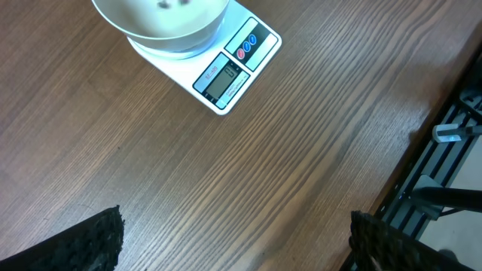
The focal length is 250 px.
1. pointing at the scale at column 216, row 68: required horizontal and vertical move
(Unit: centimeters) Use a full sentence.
The planar move that aligns the end effector with the scale is 3.6 cm to the left and 0.6 cm up.
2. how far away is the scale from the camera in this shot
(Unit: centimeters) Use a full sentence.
As far as I can tell, the scale is 34.6 cm from the camera.
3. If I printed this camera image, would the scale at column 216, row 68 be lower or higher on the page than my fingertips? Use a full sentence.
The scale at column 216, row 68 is higher in the camera image.
